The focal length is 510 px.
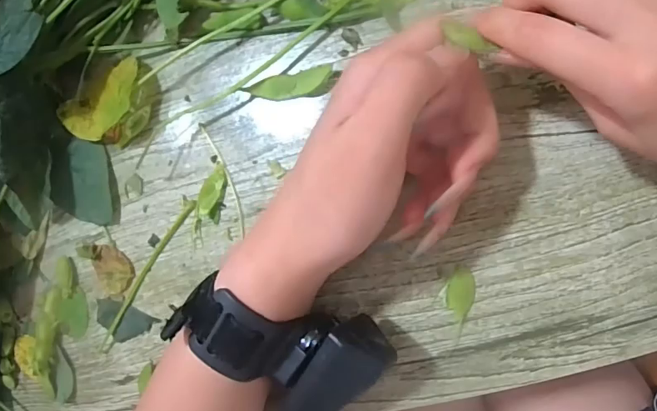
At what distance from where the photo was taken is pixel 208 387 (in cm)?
23.2

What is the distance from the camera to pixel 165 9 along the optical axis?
0.279 m

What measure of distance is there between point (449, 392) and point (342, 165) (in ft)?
0.468

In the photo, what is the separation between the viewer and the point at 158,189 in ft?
0.990

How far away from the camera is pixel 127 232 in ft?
1.014

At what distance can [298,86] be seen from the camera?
0.896 feet

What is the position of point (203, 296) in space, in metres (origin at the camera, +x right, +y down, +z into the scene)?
(-0.056, 0.039, 0.220)

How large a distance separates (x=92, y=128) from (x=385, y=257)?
0.209 m

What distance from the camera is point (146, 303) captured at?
30.5 centimetres

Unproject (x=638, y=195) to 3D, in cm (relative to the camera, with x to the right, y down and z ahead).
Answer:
(15.5, -0.6, 22.3)

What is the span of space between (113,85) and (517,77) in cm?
24.4

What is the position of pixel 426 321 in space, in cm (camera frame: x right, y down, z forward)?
(4.9, 6.0, 25.5)

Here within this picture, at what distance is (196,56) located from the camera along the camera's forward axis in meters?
0.297

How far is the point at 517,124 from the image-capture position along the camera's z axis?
0.794ft

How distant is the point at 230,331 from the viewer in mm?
215
